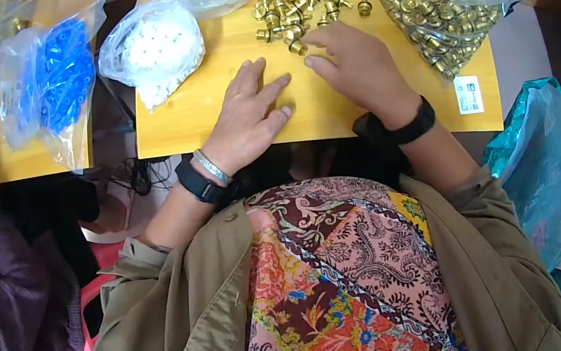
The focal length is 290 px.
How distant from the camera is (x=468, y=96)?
37.9 cm

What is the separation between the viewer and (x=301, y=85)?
404 mm

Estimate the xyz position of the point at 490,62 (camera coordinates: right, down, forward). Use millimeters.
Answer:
(351, -193, 371)

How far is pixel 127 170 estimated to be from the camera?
0.91m

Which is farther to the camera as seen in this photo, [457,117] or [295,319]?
[457,117]

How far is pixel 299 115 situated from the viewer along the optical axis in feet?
1.32

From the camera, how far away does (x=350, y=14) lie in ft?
1.27

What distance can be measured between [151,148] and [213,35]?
0.660 feet

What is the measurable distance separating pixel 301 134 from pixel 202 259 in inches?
9.18

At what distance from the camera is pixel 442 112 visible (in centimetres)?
38.5

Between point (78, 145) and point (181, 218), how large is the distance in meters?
0.29

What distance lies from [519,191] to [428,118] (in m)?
0.59

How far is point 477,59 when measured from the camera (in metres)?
0.37

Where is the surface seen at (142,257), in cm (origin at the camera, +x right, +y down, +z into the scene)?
(-16.2, 9.5, 30.6)

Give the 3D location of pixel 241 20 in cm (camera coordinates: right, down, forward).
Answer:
(-6.0, -23.7, 39.9)

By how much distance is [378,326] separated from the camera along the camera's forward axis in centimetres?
16.5

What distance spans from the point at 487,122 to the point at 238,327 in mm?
455

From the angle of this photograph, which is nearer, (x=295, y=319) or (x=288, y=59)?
(x=295, y=319)

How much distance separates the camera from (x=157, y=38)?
35.7 centimetres

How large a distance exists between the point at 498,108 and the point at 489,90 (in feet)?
0.11
